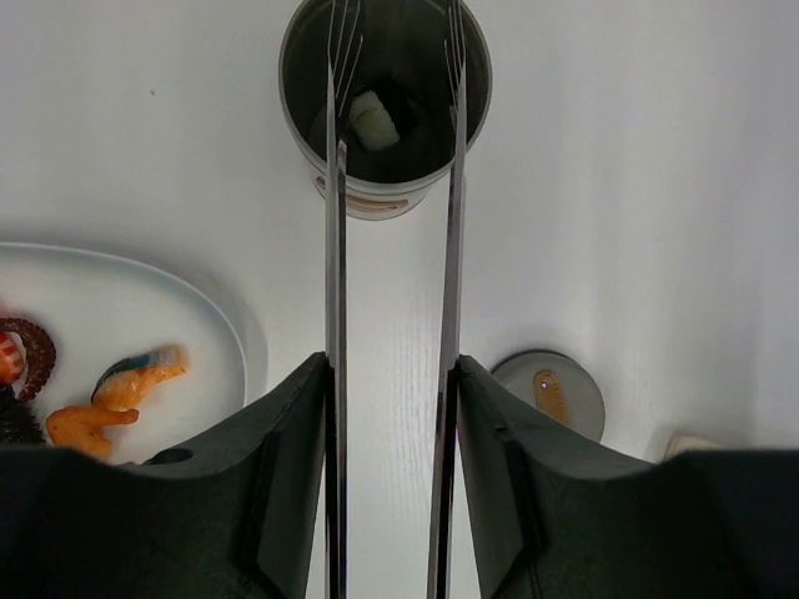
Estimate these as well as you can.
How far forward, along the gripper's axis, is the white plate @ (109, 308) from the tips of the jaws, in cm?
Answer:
around 14.8 centimeters
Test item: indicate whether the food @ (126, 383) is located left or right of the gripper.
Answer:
left
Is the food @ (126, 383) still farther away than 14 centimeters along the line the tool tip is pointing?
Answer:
no
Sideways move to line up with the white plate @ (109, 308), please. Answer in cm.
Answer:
left 21.8 centimeters
